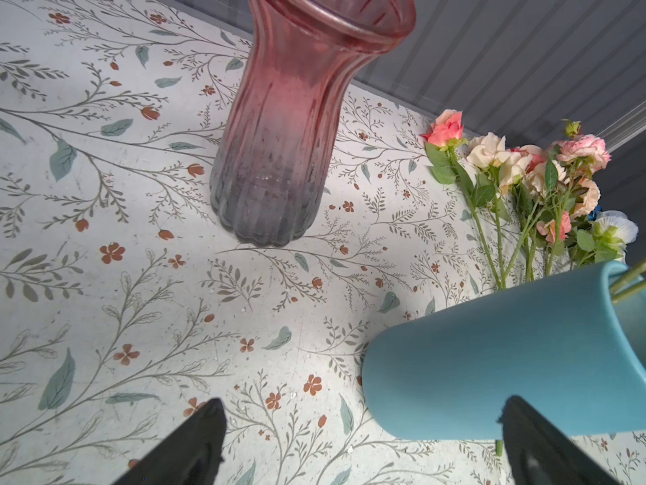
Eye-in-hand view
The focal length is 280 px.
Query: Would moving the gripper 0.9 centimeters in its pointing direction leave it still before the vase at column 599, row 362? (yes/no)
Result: Yes
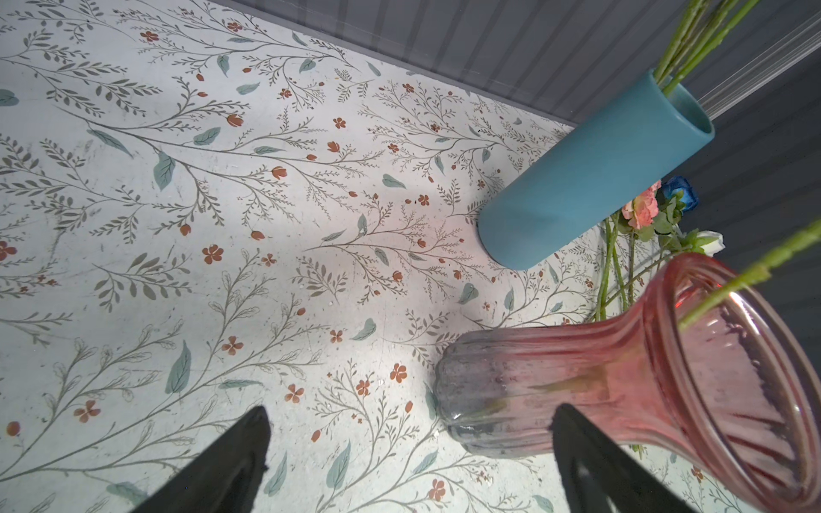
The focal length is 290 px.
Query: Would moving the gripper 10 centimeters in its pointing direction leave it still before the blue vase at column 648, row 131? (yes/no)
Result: Yes
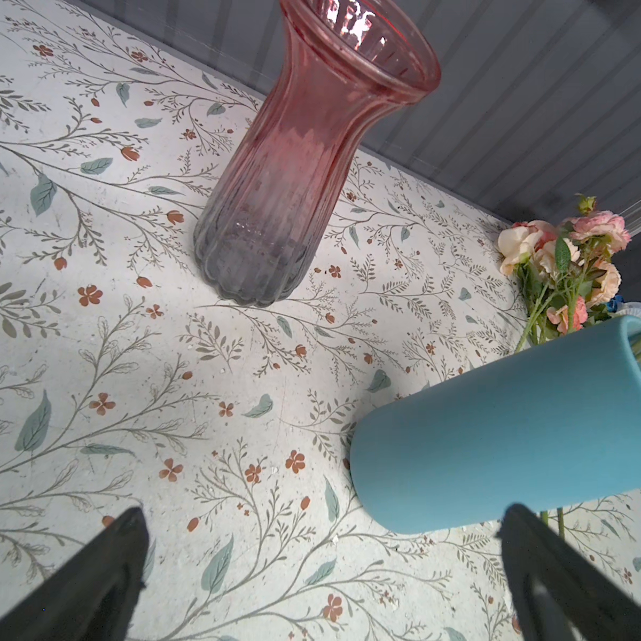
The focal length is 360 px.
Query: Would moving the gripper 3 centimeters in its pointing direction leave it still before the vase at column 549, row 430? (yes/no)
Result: Yes
